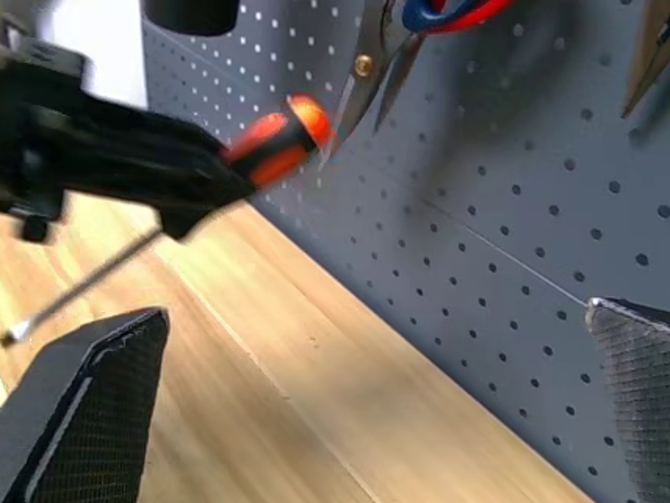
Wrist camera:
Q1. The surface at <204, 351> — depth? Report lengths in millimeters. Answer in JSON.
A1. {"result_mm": 403}

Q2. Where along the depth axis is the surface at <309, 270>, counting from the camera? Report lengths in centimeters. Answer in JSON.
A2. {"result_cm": 48.4}

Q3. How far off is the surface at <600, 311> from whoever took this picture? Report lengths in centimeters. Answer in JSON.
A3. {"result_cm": 10.3}

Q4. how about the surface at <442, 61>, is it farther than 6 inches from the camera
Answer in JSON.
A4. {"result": true}

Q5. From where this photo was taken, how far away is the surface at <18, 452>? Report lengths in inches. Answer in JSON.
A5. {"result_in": 2.4}

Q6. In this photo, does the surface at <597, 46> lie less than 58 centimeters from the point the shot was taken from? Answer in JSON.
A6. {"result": true}

